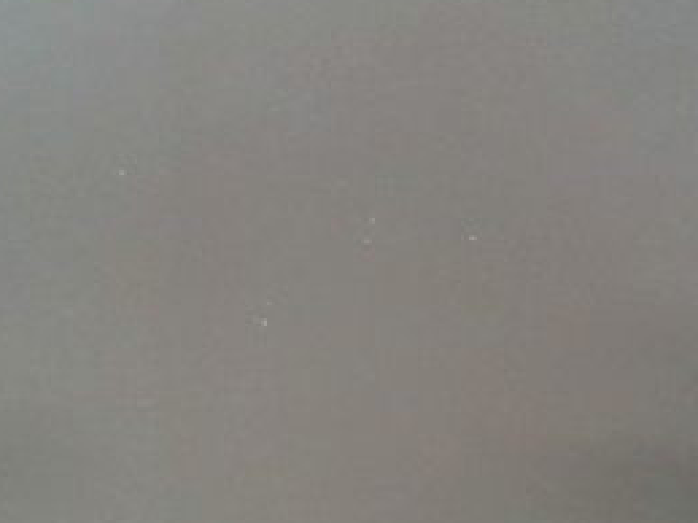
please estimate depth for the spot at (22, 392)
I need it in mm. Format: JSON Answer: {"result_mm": 573}
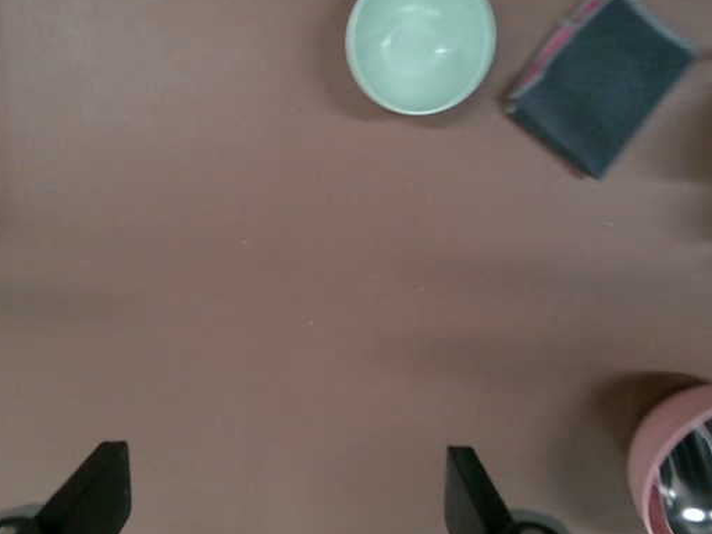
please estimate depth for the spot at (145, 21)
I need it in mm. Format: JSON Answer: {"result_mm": 485}
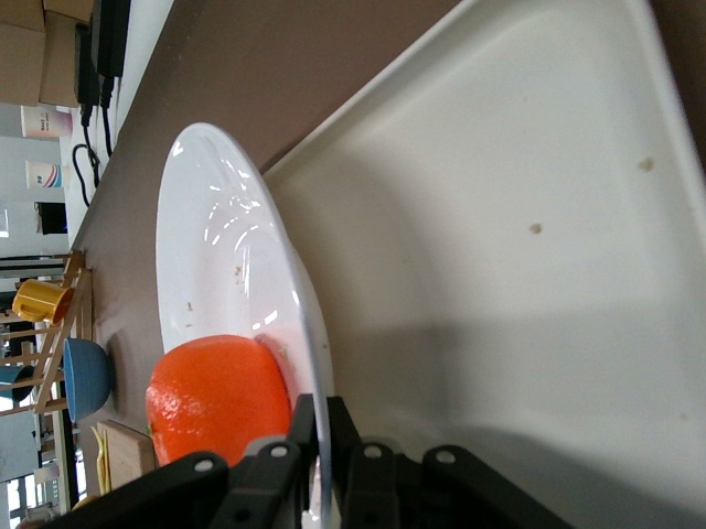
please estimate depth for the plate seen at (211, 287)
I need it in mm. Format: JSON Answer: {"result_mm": 265}
